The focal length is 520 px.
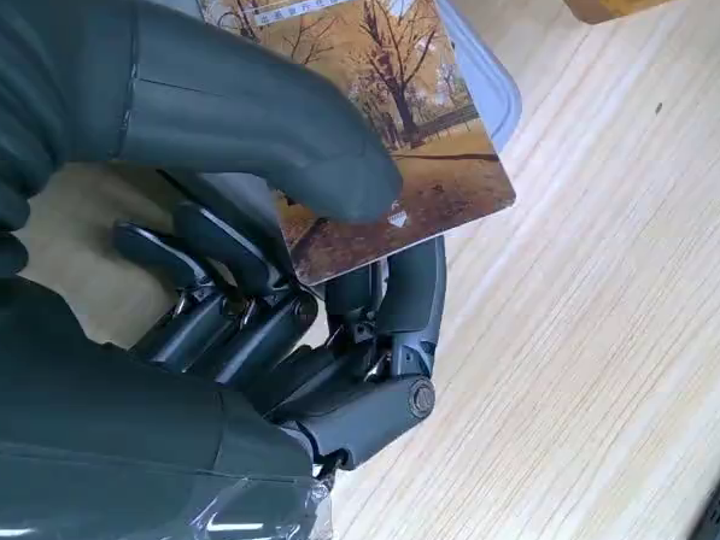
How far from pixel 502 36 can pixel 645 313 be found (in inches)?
5.34

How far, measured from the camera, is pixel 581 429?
0.754ft

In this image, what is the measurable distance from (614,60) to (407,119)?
122mm

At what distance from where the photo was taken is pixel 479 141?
122 mm

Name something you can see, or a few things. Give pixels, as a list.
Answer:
- card (382,95)

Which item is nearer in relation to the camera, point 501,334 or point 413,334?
point 413,334

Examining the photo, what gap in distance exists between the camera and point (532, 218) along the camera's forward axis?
19.7 centimetres

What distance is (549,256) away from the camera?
203 millimetres

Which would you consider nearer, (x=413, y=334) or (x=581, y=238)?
(x=413, y=334)

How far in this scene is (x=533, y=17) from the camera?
0.596 ft

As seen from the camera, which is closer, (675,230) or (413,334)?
(413,334)

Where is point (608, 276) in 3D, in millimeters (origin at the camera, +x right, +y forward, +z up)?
(105, 215, -3)

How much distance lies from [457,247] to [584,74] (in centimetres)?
8.1

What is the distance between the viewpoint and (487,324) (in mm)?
201

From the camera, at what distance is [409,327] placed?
0.129 m

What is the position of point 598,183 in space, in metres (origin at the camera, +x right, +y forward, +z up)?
(0.095, 0.203, 0.034)

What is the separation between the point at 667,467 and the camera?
9.81 inches

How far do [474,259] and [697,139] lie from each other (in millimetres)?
114
